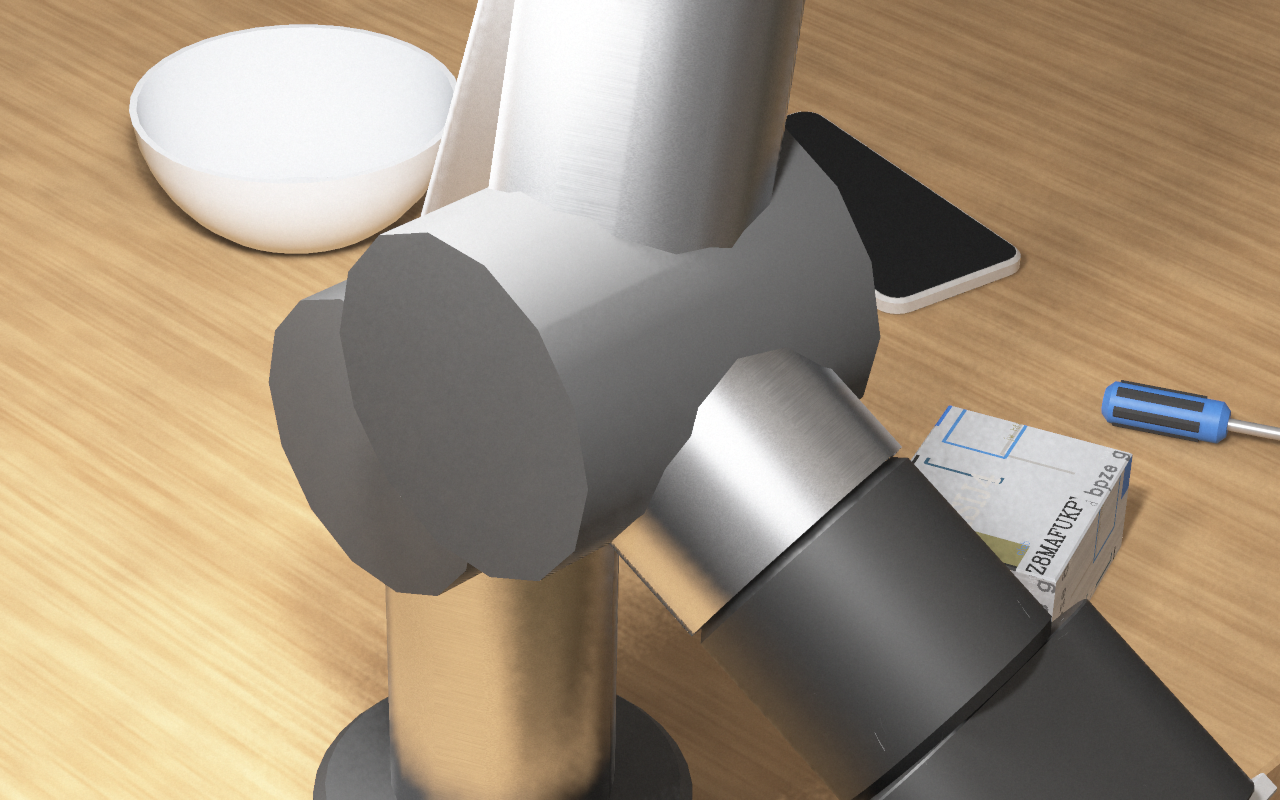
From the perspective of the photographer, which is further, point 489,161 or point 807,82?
point 807,82

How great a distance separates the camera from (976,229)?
4.544 ft

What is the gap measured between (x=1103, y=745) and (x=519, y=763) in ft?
0.820

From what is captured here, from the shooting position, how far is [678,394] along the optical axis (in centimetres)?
78.0

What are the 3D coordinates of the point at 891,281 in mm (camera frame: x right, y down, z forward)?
(104, -49, 1349)

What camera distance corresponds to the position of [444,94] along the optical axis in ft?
4.564

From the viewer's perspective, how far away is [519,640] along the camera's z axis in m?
0.967

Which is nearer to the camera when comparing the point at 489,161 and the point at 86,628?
the point at 489,161

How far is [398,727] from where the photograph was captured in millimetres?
1011

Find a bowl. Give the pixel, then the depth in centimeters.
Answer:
[294,132], 143.0 centimeters

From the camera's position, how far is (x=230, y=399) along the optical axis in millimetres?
1282

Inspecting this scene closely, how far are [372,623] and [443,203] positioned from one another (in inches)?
12.28

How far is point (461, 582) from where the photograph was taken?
93.5 centimetres

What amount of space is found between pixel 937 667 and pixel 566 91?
163mm

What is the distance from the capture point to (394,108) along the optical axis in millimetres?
1419

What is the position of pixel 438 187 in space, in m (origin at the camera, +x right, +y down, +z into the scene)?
(-0.055, -0.058, 0.887)

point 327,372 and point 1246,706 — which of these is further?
point 1246,706

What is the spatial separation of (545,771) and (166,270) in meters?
0.433
